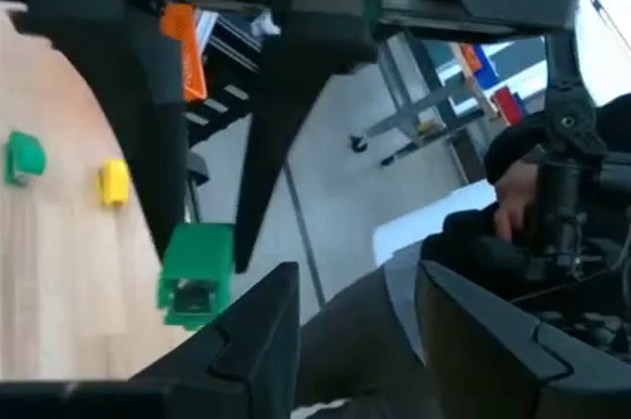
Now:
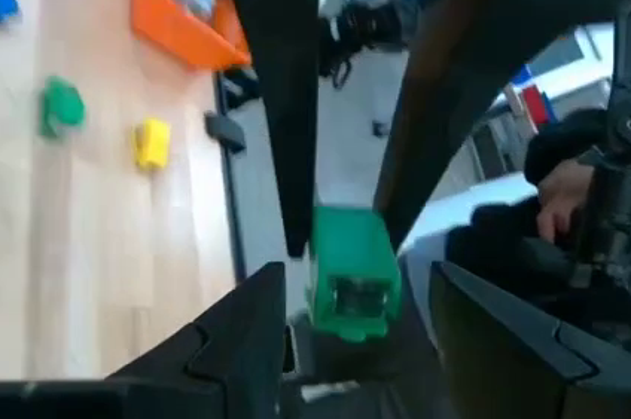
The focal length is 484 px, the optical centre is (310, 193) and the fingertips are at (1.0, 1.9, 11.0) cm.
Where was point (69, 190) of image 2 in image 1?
[36, 232]
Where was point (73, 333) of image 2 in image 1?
[47, 362]
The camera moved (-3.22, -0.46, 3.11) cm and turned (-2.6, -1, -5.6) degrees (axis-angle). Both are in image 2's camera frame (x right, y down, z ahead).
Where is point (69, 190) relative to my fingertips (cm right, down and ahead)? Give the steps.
In image 1: (36, 232)
Lens distortion: small
With the camera's turn undone = (36, 232) rotated by (2.6, 1, 5.6) degrees = (46, 184)
Parallax in x = 46 - 69 = -23 px
Pixels from centre = 46 - 310 = -264 px
Depth = (focal length × move right - pixels from centre × move ahead) / parallax = (484 × (-3.22) - (-264) × 3.11) / (-23) = (-1558.48 - (-821.04)) / (-23) = -737.44 / (-23) = 32.1 cm
Right of the camera = (x - centre x) × depth / focal length = (69 - 310) × 32.1 / 484 = -16.0 cm
Down from the camera = (y - centre y) × depth / focal length = (190 - 193) × 32.1 / 484 = -0.2 cm
From the fingertips = (right, down, depth) - fingertips = (-16.0, -0.2, 32.1) - (1.0, 1.9, 11.0) = (-17.0, -2.1, 21.1) cm
Between the fingers? no
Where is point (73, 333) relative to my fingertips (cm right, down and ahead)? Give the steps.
In image 1: (47, 362)
Lens distortion: small
With the camera's turn undone = (47, 362) rotated by (2.6, 1, 5.6) degrees = (47, 311)
Parallax in x = 47 - 73 = -26 px
Pixels from centre = 47 - 310 = -263 px
Depth = (focal length × move right - pixels from centre × move ahead) / parallax = (484 × (-3.22) - (-263) × 3.11) / (-26) = (-1558.48 - (-817.93)) / (-26) = -740.55 / (-26) = 28.5 cm
Right of the camera ≈ -14.1 cm
Down from the camera ≈ 8.3 cm
From the fingertips = (right, down, depth) - fingertips = (-14.1, 8.3, 28.5) - (1.0, 1.9, 11.0) = (-15.1, 6.4, 17.5) cm
Between the fingers? no
